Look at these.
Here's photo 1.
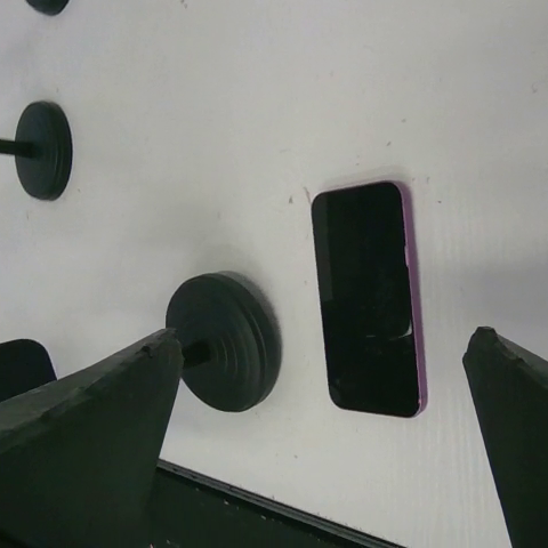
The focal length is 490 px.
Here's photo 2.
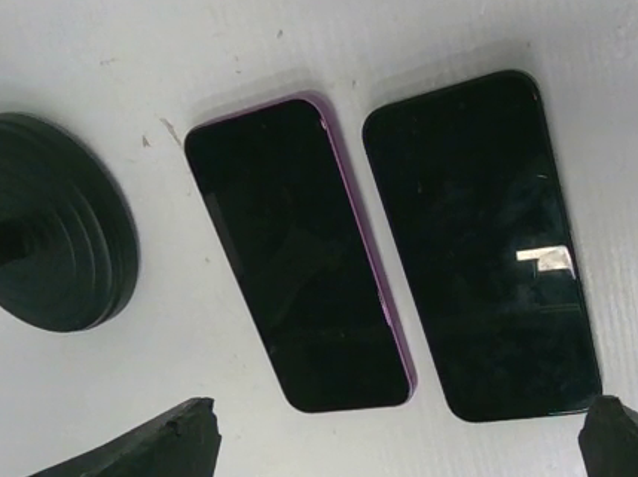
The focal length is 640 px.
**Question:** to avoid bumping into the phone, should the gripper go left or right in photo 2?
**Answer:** Left.

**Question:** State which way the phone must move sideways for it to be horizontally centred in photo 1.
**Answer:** Left.

